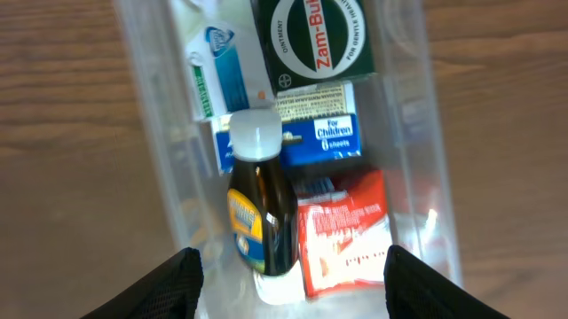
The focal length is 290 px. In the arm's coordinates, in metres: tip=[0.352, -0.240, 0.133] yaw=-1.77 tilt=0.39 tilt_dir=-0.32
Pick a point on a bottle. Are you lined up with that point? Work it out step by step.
Bottle: at (261, 196)
Where the gripper would land: (278, 207)
Gap right in the picture ≈ -0.009 m
Gap up in the picture ≈ 0.006 m
Picture right, in the arm's axes = (cos(yaw), sin(yaw)) = (cos(-1.77), sin(-1.77)) = (-0.198, -0.980)
Picture up, in the arm's axes = (-sin(yaw), cos(yaw)) = (0.980, -0.198)
Move = gap right × picture right + gap up × picture up = -0.009 × (-0.198, -0.980) + 0.006 × (0.980, -0.198) = (0.008, 0.008) m
Goal = tip + move = (0.352, -0.240) + (0.008, 0.008) = (0.360, -0.232) m
Distance to move = √(0.008² + 0.008²) = 0.011 m
Lined up (within 0.02 m)? 0.011 < 0.02, so yes
